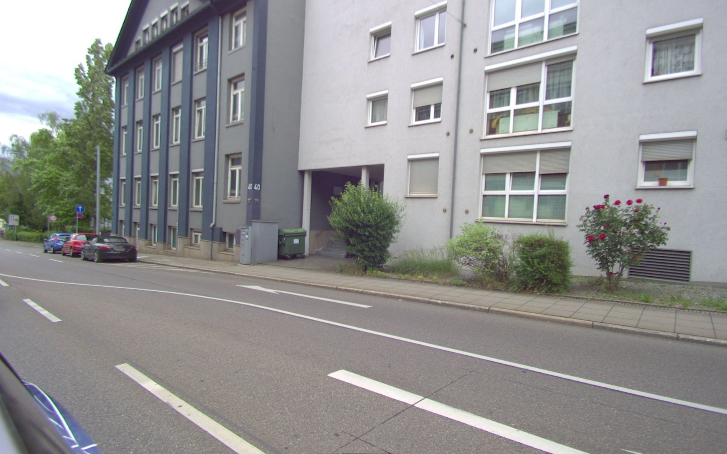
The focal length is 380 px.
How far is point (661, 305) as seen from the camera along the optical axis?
25.1ft

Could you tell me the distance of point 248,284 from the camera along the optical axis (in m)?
11.5

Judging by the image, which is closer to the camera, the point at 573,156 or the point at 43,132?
the point at 573,156

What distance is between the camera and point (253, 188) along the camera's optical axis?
1721cm

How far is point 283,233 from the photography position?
1739 centimetres

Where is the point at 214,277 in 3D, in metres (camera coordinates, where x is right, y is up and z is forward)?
(-5.11, -1.79, 13.44)

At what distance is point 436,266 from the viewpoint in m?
12.1

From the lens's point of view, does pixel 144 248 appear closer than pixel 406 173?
No

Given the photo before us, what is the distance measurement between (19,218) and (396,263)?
73557 mm

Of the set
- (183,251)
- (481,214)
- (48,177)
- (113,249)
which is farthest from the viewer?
(48,177)

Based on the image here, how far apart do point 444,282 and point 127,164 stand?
26.9 metres

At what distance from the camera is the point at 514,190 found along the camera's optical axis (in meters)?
12.3

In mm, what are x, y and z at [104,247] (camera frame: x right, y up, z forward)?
(-12526, -1027, 18668)

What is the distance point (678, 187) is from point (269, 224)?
14.4 meters

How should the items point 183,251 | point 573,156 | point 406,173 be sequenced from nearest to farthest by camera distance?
point 573,156, point 406,173, point 183,251

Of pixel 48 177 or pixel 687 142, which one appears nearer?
pixel 687 142

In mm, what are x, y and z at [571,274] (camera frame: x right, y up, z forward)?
(5194, -1143, 9170)

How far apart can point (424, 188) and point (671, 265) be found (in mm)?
7670

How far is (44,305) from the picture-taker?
24.2ft

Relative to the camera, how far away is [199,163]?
2087cm

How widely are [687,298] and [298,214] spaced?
50.4 feet

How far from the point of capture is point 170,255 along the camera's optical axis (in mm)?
22682

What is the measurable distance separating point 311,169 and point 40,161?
44423 mm
